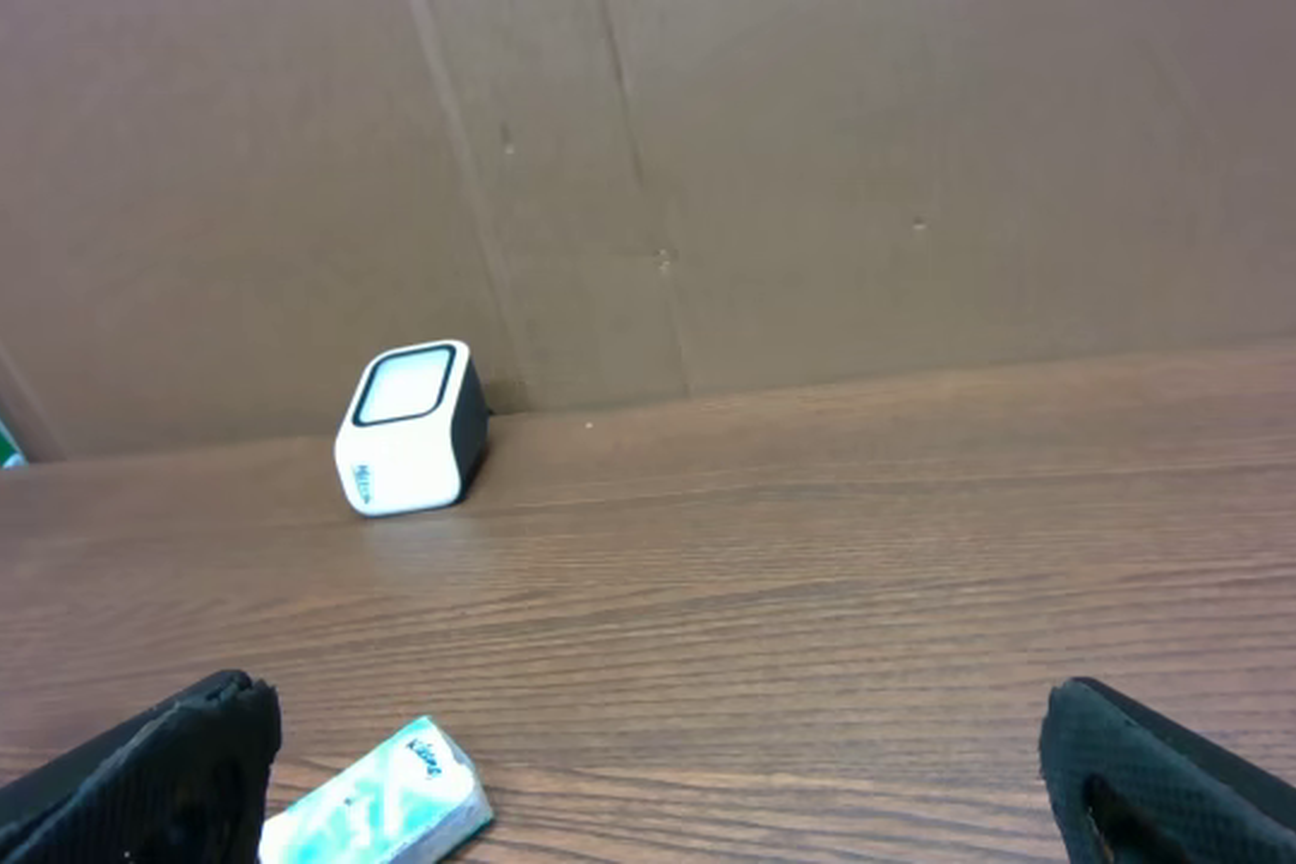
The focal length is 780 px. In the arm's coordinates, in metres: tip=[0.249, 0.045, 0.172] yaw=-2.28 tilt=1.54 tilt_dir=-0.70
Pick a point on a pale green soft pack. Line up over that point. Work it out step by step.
Pale green soft pack: pixel (402, 805)
Spot straight below the gripper: below the image
Error right in the image ≈ -0.138 m
Error up in the image ≈ 0.128 m
Image right, in the arm's axes = (cos(yaw), sin(yaw)) = (cos(-2.28), sin(-2.28)) = (-0.651, -0.759)
Image up, in the arm's axes = (-sin(yaw), cos(yaw)) = (0.759, -0.651)
Move = error right × image right + error up × image up = -0.138 × (-0.651, -0.759) + 0.128 × (0.759, -0.651) = (0.187, 0.021) m
New position = tip + move = (0.249, 0.045) + (0.187, 0.021) = (0.436, 0.066) m
Distance to move = √(0.187² + 0.021²) = 0.188 m
Lined up before the move (within 0.02 m)? 0.188 ≥ 0.02, so no
